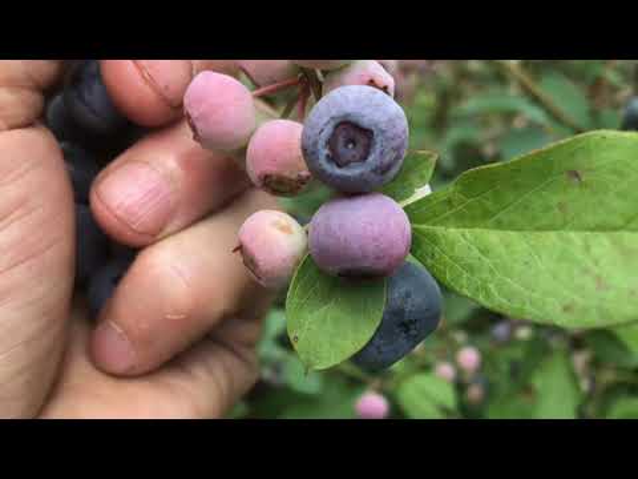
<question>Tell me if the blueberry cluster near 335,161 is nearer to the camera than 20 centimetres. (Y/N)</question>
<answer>Y</answer>
